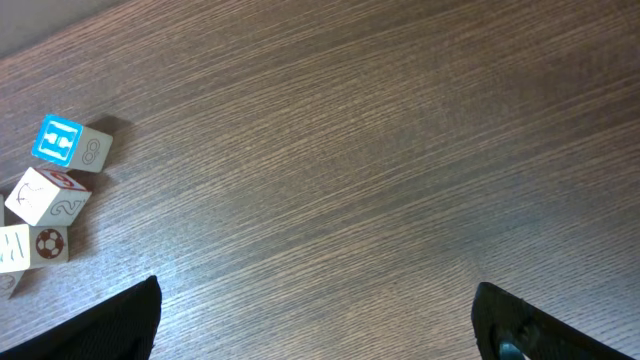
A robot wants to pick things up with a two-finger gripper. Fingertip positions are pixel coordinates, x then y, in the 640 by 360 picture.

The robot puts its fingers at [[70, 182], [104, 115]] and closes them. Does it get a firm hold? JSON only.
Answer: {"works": false, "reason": "blocked"}

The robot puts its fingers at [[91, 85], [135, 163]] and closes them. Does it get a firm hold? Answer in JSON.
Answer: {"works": false, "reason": "slips"}

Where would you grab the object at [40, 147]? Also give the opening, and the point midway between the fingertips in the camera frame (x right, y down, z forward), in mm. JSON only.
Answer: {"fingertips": [[69, 102], [119, 176]], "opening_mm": 73, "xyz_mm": [-166, -30, 239]}

